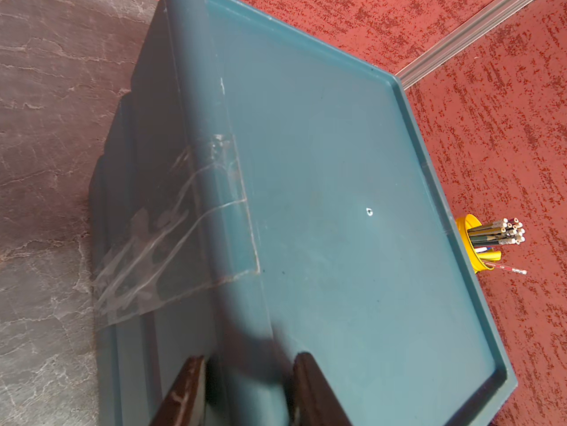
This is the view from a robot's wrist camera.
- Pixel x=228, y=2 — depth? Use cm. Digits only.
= 14.0
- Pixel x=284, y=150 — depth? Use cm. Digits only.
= 13.5
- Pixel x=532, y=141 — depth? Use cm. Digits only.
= 63.0
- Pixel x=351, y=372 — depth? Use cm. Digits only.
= 11.8
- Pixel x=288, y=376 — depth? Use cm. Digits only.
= 9.4
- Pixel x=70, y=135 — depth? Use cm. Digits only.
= 27.5
